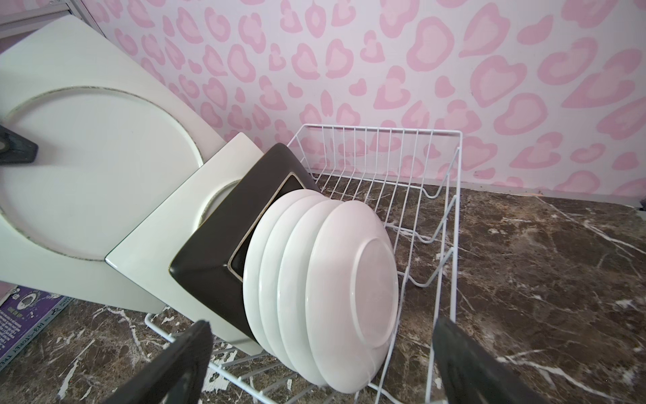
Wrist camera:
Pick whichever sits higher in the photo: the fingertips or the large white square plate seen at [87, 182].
In the photo, the large white square plate seen at [87, 182] appears higher than the fingertips.
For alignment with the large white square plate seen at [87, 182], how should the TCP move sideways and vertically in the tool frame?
Correction is 21.9 cm left and 0.8 cm up.
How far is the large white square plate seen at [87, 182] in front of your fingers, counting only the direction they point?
The large white square plate seen at [87, 182] is 13.9 cm ahead.
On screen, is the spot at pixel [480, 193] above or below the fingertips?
The spot at pixel [480, 193] appears above the fingertips in the picture.
